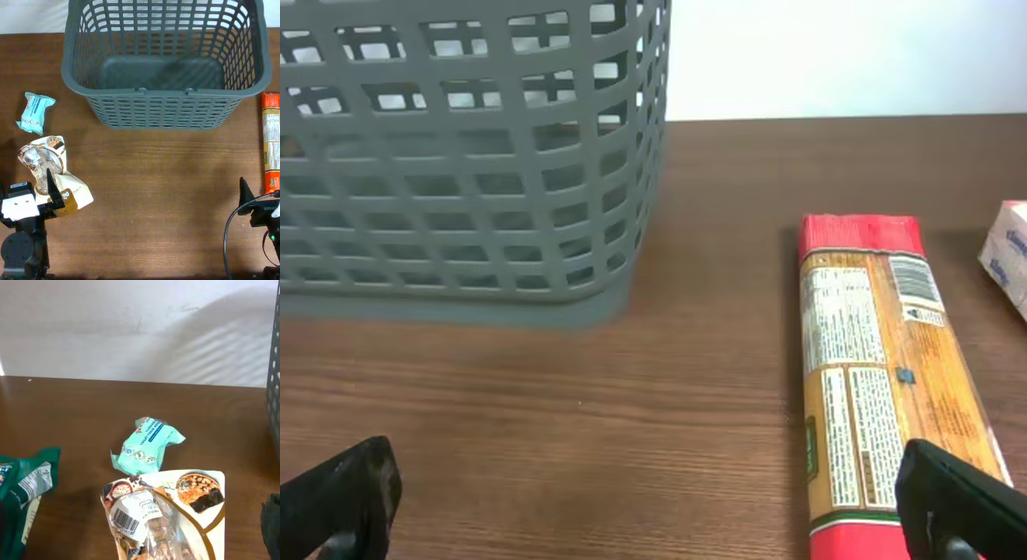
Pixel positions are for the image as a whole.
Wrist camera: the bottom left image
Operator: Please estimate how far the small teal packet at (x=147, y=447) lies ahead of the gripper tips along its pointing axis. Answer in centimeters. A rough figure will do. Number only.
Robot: 22
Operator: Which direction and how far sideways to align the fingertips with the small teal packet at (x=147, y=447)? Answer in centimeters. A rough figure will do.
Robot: 1 to the right
